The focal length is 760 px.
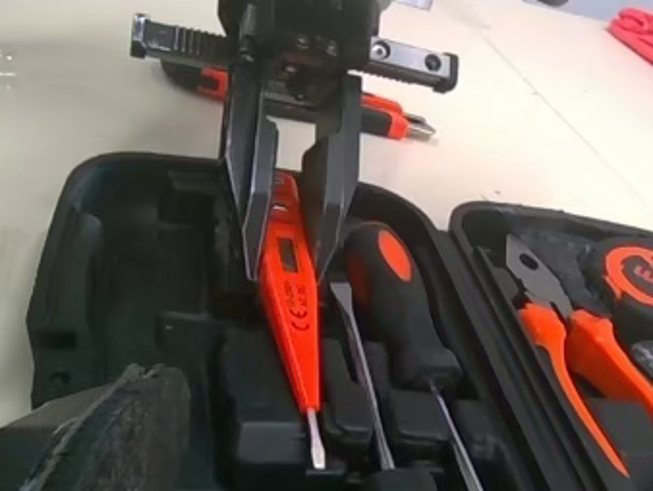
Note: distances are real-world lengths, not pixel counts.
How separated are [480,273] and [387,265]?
0.132 ft

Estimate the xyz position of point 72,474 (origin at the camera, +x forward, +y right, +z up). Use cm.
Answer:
(6.6, -2.2, -2.0)

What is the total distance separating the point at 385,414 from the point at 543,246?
150mm

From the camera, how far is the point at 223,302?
26.7 cm

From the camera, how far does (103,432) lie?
0.072 metres

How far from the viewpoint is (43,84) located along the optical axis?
15.53 inches

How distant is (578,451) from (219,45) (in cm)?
19.4

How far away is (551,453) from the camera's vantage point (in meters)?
0.223

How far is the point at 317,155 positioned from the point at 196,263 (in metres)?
0.060

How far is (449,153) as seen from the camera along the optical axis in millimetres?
460

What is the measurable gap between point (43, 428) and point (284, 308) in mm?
178

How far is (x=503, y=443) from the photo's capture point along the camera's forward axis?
228 mm

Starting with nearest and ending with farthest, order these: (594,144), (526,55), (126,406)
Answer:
(126,406), (594,144), (526,55)

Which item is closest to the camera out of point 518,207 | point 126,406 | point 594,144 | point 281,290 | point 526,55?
point 126,406

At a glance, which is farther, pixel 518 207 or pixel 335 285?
pixel 518 207

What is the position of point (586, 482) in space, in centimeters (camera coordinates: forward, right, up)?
(21.5, 7.7, -7.0)

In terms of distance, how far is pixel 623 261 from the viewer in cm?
33.3

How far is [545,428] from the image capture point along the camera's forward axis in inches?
9.15

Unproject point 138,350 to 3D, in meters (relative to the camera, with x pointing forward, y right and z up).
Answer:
(0.246, -0.060, -0.033)

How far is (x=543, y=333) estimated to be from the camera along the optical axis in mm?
278

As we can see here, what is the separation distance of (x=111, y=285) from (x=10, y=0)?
0.888ft

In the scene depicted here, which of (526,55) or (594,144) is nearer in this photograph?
(594,144)
